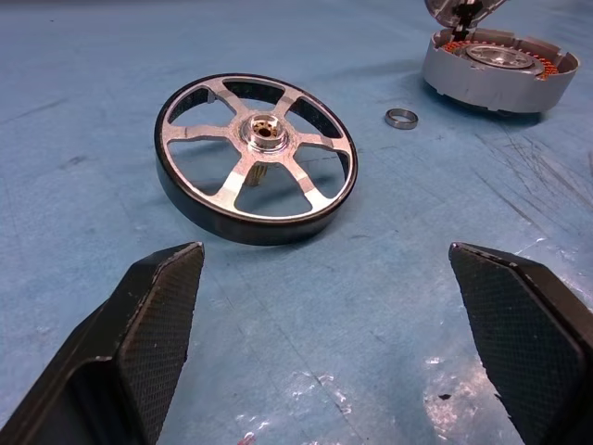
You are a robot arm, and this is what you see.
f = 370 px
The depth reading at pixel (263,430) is 9.5 centimeters.
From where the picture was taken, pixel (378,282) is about 13.6 centimeters away.
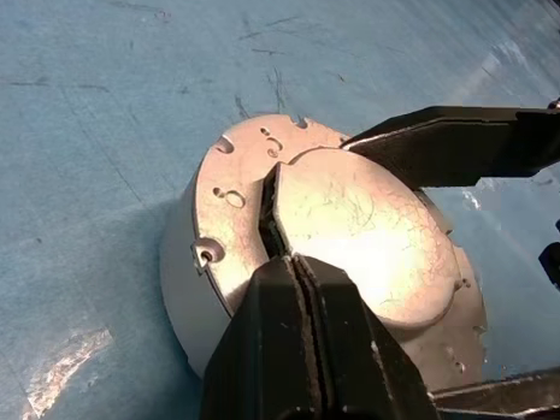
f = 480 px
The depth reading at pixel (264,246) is 11.2 centimeters.
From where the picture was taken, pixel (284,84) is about 22.7 centimeters away.
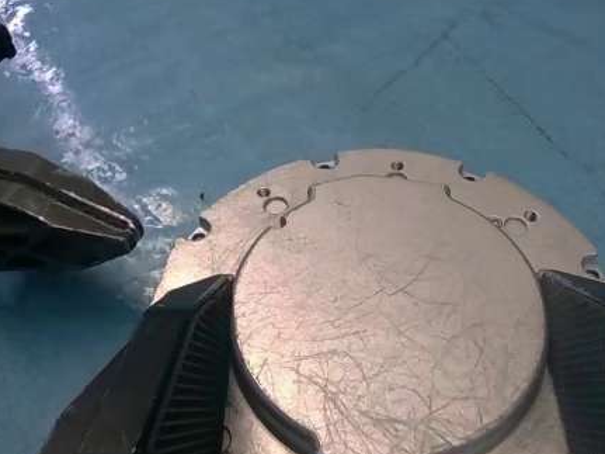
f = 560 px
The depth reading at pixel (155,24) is 27.3 centimeters.
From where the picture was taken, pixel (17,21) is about 28.8 centimeters away.
